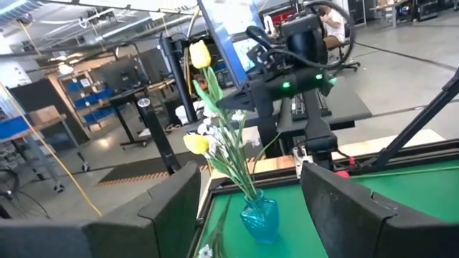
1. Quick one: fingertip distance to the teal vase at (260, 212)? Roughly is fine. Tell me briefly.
Approximately 43 centimeters.
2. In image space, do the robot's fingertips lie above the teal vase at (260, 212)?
Yes.
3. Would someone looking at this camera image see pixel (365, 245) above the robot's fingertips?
No.
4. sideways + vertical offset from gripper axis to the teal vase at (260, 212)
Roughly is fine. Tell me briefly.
Move 5 centimeters to the right and 28 centimeters down.
